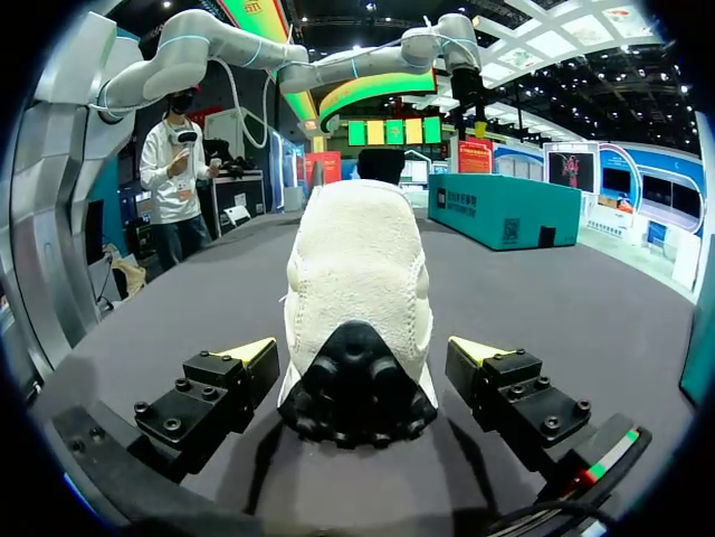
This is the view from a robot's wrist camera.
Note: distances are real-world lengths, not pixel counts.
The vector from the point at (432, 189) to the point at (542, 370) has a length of 24 inches.
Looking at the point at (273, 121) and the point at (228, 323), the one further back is the point at (273, 121).
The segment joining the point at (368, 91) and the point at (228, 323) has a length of 297 inches.
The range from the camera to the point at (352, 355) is 3 inches.
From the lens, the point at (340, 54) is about 20 inches away.
